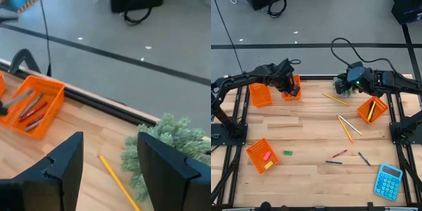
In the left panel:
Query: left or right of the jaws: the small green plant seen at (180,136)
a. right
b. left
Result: a
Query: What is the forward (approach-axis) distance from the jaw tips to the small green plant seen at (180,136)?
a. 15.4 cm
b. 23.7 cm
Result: a
